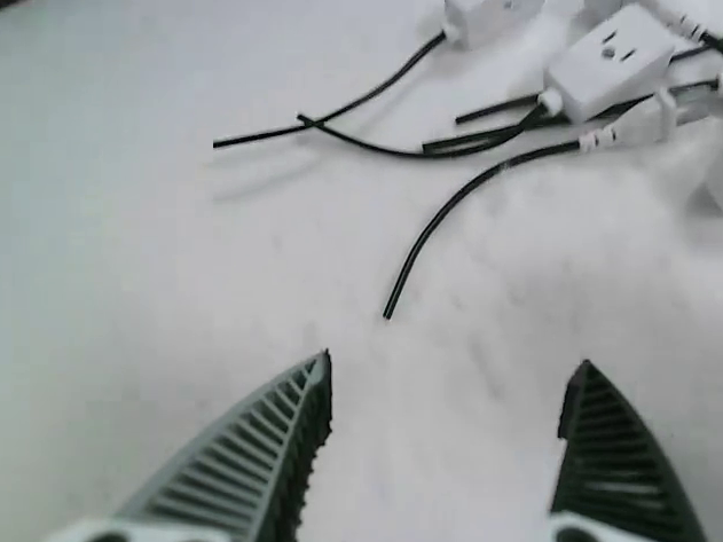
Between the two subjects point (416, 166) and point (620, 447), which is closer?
point (620, 447)

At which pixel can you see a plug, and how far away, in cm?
(646, 118), 21.3 cm

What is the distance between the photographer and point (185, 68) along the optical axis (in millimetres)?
254

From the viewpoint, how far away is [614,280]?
20.7cm

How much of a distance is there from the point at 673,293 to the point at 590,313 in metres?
0.031

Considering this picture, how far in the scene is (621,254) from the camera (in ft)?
0.681

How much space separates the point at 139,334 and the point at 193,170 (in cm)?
8.0

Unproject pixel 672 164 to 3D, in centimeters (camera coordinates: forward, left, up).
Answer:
(20.9, -12.2, 4.2)

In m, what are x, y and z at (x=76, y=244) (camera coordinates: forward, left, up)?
(0.249, 0.138, 0.013)

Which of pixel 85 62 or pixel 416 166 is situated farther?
pixel 85 62

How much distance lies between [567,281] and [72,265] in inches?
8.79

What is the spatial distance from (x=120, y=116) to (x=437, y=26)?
6.21 inches

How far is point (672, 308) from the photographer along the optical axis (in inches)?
7.96

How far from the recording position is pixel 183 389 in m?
0.228

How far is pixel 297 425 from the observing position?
0.104 metres

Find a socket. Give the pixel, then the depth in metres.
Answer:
[607,61], 0.206 metres

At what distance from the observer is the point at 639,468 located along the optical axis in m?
0.082

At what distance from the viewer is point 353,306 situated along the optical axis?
22.1 centimetres

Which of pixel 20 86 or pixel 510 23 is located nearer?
pixel 510 23
